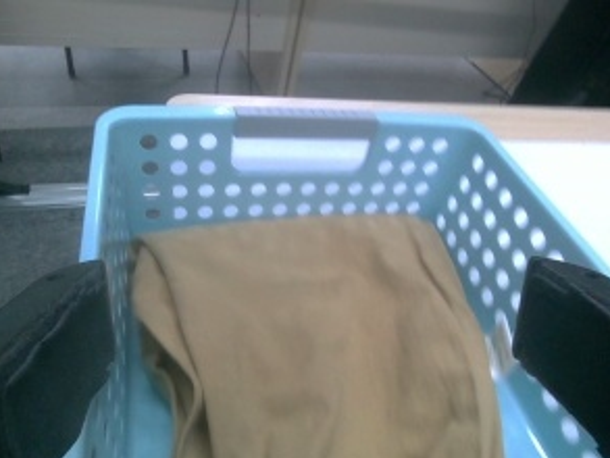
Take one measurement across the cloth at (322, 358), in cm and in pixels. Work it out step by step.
True span ~ 15.7 cm
Edges: (144, 358), (486, 358)
Span in the image = 486 - 144 = 342 px
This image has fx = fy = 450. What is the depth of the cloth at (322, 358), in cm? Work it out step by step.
Depth = focal length * true span / span in the image = 450 * 15.7 / 342 = 20.7 cm
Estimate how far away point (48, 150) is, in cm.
129.0
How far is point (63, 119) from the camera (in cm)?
138.9
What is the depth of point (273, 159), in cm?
25.7
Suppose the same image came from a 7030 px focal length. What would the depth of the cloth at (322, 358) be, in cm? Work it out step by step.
Depth = focal length * true span / span in the image = 7030 * 15.7 / 342 = 322.7 cm
